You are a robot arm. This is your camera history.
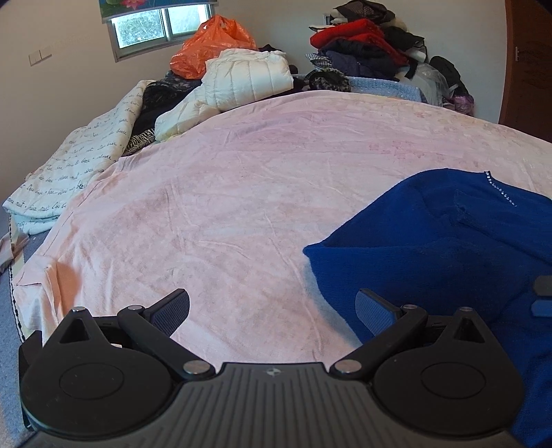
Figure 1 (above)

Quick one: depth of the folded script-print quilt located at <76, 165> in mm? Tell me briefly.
Somewhere near 575 mm.
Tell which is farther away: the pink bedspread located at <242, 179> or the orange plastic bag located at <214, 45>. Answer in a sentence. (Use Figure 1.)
The orange plastic bag sits farther back.
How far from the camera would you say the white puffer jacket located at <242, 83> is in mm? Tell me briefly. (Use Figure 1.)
Looks like 698 mm.
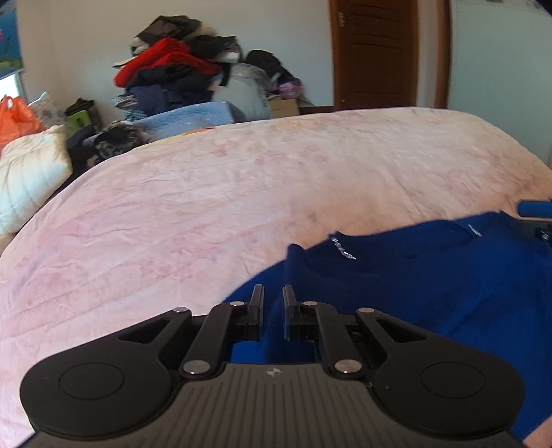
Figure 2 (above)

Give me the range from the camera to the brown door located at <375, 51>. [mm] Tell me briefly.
Close to 1817 mm.
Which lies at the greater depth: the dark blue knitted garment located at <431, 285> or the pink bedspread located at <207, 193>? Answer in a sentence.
The pink bedspread, it's more distant.
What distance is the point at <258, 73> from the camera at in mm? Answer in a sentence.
The camera is 1604 mm from the point at <258, 73>.
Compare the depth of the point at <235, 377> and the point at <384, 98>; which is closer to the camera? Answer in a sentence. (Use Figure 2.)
The point at <235, 377> is nearer.
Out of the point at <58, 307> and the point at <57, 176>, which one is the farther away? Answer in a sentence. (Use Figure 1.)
The point at <57, 176> is more distant.
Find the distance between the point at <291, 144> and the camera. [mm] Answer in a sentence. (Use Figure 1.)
It's 454 mm away.
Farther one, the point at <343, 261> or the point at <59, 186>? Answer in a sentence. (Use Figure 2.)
That's the point at <59, 186>.
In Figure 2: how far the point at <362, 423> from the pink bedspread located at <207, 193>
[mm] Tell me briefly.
Approximately 368 mm.
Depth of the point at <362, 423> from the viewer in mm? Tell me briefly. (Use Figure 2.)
39 mm, roughly.
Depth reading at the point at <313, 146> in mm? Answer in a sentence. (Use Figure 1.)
The camera is 438 mm from the point at <313, 146>.
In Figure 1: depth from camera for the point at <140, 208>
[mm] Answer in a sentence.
The depth is 338 mm.
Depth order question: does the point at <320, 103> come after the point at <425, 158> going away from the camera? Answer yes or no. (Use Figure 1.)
yes
